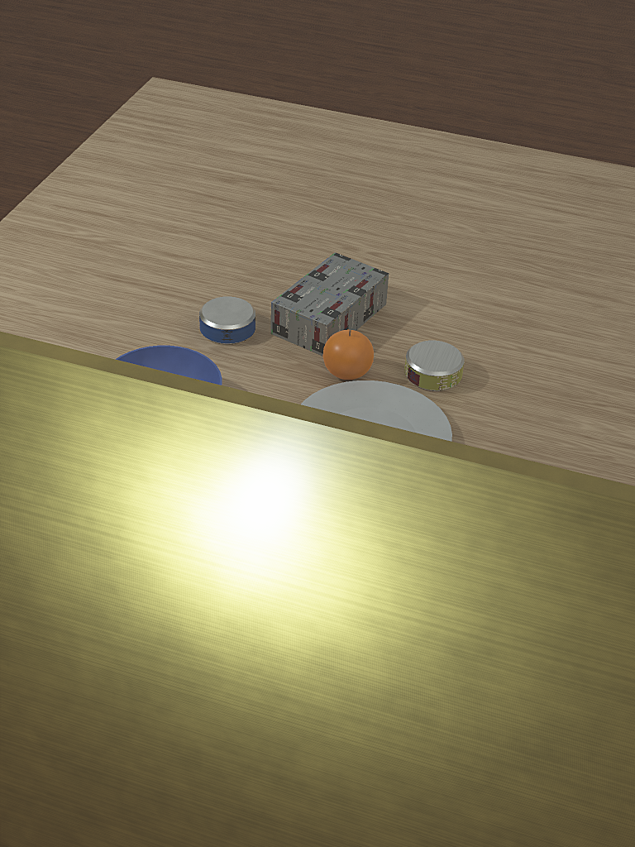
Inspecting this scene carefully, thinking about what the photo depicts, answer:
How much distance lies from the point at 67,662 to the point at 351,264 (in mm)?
821

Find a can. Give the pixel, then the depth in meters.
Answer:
[434, 366], 1.850 meters

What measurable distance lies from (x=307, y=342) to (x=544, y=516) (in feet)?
2.85

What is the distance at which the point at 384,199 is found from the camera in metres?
2.28

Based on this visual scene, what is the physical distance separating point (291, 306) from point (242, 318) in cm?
7.7

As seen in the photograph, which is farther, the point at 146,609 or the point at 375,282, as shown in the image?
the point at 375,282

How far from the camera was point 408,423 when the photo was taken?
179.6cm

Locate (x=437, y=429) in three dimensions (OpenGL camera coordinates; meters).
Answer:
(0.166, -0.009, -1.775)

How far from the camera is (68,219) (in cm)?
219.0

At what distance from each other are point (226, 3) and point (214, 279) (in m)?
2.91

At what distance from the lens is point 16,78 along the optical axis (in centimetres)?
412.2

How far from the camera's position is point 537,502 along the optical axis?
1095 mm

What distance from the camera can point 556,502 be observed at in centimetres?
108.9

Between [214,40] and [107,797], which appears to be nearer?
[107,797]

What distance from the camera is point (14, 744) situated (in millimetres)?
1617

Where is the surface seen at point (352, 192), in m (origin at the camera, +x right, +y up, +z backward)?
(0.063, 0.414, -2.299)

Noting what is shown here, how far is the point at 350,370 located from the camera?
6.025ft

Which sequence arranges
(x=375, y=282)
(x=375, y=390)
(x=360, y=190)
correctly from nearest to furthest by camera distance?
(x=375, y=390)
(x=375, y=282)
(x=360, y=190)
